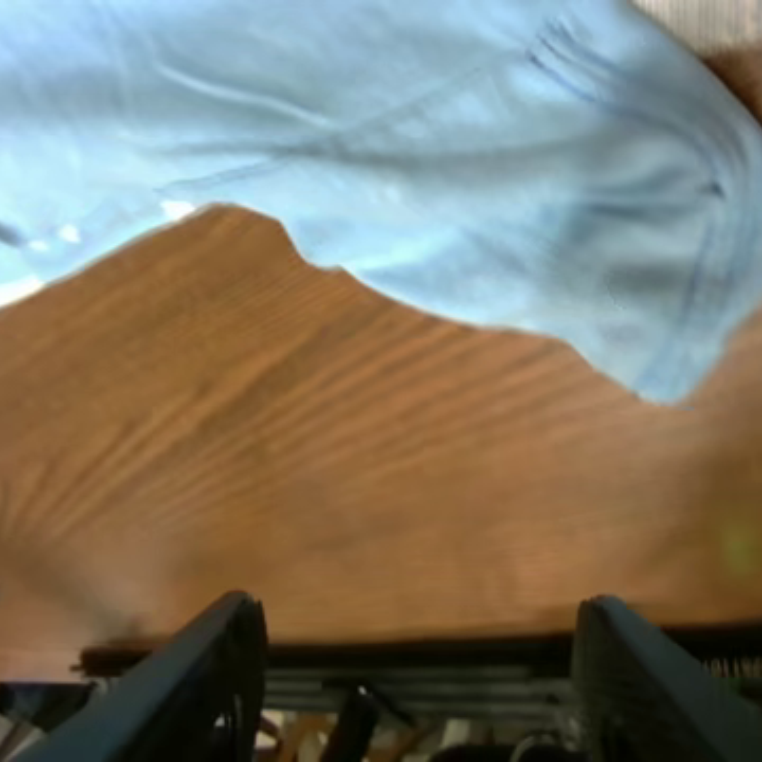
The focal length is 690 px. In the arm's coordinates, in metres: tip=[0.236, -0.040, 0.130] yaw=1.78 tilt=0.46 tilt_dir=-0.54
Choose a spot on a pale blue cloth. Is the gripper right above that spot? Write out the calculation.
Pale blue cloth: at (496, 151)
Spot straight below the gripper: (579, 188)
Gap right in the picture ≈ -0.024 m
Gap up in the picture ≈ 0.006 m
Picture right, in the arm's axes = (cos(yaw), sin(yaw)) = (cos(1.78), sin(1.78)) = (-0.208, 0.978)
Picture up, in the arm's axes = (-sin(yaw), cos(yaw)) = (-0.978, -0.208)
Move = gap right * picture right + gap up * picture up = -0.024 * (-0.208, 0.978) + 0.006 * (-0.978, -0.208) = (-0.001, -0.025) m
Goal = tip + move = (0.236, -0.040) + (-0.001, -0.025) = (0.235, -0.065) m
Distance to move = sqrt((-0.001)^2 + (-0.025)^2) = 0.025 m
Lined up (within 0.02 m)? 0.025 >= 0.02, so no
